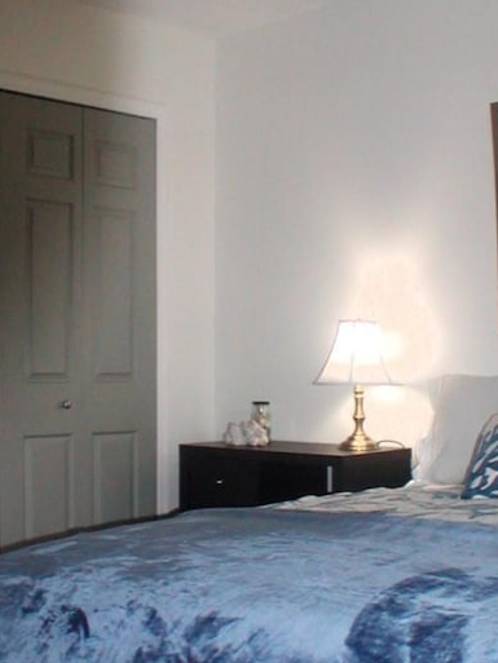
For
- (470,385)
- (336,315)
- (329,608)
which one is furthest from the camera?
(336,315)

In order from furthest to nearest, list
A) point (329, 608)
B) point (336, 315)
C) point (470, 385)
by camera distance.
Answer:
1. point (336, 315)
2. point (470, 385)
3. point (329, 608)

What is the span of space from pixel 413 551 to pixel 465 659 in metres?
0.58

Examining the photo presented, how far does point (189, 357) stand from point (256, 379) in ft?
0.99

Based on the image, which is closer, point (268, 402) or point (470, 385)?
point (470, 385)

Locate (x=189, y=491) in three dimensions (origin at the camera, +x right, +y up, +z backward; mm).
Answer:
(-227, -611, -4578)

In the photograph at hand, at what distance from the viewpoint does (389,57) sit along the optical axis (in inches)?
174

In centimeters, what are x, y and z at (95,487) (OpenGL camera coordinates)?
(-59, -60, -458)

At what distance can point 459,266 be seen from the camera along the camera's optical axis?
13.7 feet

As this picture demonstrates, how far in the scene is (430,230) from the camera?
4.27 metres

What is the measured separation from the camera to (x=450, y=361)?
418cm

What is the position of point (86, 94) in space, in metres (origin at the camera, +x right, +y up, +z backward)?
(-0.63, 0.92, -4.58)

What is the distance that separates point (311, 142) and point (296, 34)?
17.9 inches

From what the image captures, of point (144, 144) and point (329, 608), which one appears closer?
point (329, 608)

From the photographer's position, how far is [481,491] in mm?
3191

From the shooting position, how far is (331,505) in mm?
3066

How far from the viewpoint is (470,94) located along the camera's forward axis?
4.17 m

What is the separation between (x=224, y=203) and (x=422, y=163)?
1038 millimetres

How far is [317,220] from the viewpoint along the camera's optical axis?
466 centimetres

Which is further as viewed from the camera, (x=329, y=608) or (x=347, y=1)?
(x=347, y=1)

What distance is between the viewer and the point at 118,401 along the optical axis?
4.68 m

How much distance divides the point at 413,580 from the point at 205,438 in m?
3.10

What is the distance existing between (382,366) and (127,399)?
3.50 feet
